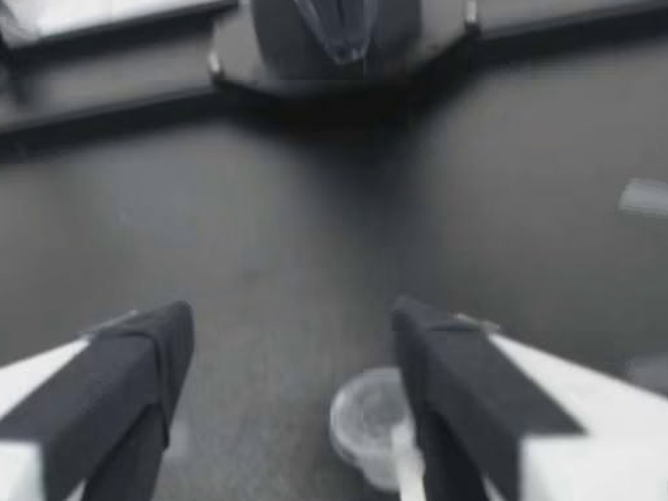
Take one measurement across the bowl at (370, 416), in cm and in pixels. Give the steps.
Actual size ≈ 4.1 cm
Edges: (360, 471), (374, 369)
Apparent size = sqrt((374 - 360)^2 + (471 - 369)^2) = 103 px
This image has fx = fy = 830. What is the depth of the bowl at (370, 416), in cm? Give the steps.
Distance from the camera = focal length * actual size / apparent size = 830 * 4.1 / 103 = 33.0 cm
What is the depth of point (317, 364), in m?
0.405
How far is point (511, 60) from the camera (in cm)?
61.0
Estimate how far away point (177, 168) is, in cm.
58.8
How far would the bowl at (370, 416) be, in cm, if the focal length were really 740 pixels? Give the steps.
Distance from the camera = focal length * actual size / apparent size = 740 * 4.1 / 103 = 29.5 cm
